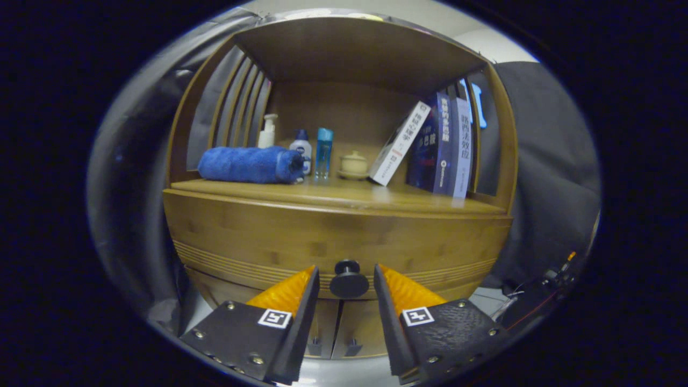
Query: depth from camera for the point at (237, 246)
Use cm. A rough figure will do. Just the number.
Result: 17
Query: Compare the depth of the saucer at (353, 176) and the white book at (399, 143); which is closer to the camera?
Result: white book
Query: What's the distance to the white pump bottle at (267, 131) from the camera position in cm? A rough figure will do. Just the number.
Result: 40
